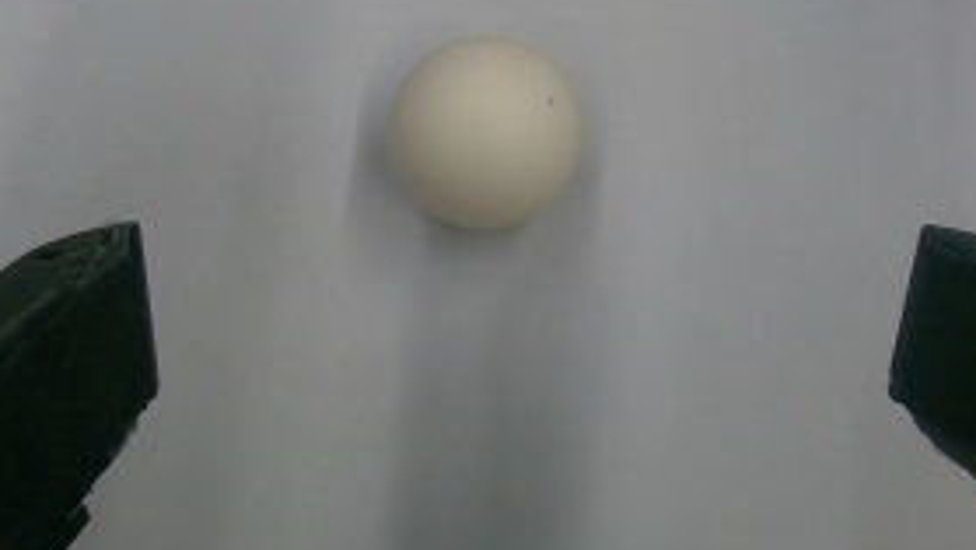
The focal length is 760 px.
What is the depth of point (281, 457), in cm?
16.8
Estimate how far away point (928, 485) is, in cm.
16.0
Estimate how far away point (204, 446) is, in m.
0.170
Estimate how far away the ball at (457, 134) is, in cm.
15.1
